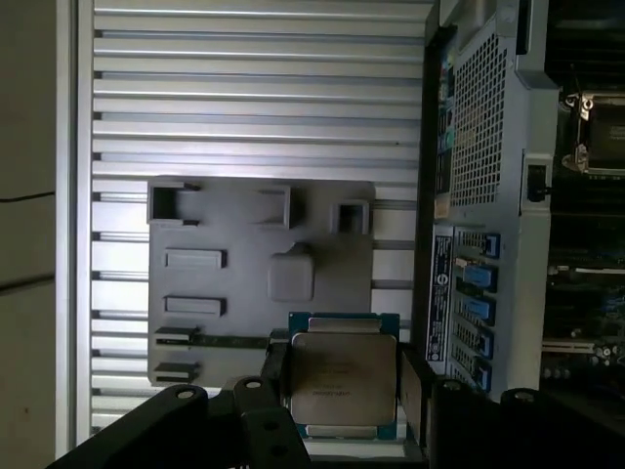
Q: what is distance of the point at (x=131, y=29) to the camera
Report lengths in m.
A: The point at (x=131, y=29) sits about 0.376 m away.
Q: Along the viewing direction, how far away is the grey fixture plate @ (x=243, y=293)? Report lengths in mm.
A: Its depth is about 378 mm.
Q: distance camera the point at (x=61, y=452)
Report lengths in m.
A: The depth is 0.387 m.
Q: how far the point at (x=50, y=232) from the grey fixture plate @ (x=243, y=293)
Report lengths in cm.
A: 114.5 cm or so.
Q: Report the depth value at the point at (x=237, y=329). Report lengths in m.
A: Roughly 0.380 m from the viewpoint.
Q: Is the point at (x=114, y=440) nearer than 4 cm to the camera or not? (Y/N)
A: N.
